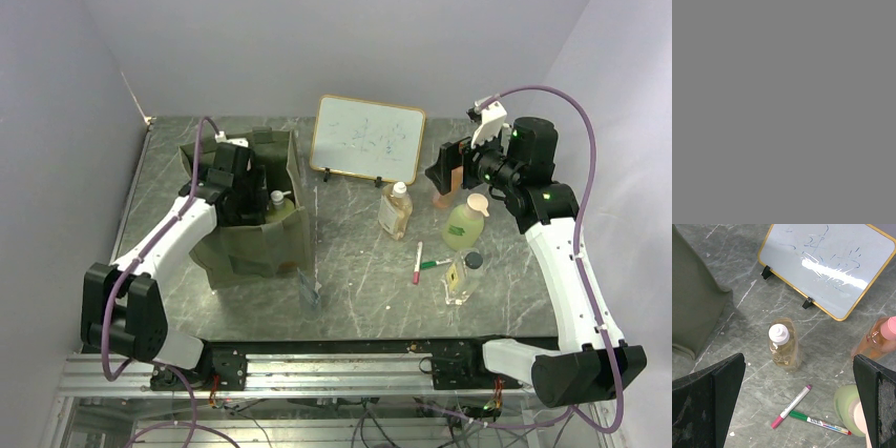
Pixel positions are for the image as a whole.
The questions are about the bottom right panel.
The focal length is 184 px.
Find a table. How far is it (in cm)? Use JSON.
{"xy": [798, 378], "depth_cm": 44.1}
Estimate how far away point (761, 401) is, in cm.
42.8
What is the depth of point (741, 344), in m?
0.470
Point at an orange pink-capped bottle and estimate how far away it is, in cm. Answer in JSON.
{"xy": [881, 338], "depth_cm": 29.0}
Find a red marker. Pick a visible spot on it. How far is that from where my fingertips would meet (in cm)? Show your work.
Where the fingertips would meet: pixel (801, 355), depth: about 14.9 cm
Red marker: pixel (793, 406), depth: about 41.5 cm
Forward = object depth - fingertip depth = 41.5 - 14.9 = 26.6 cm
Right of the fingertips: about -2.5 cm
Down from the fingertips: about 14.5 cm
Total distance = sqrt(forward^2 + right^2 + down^2) = sqrt(26.6^2 + (-2.5)^2 + 14.5^2) = 30.4 cm
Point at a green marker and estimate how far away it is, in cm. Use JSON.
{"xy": [818, 422], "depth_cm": 40.3}
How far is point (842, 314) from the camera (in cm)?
44.6
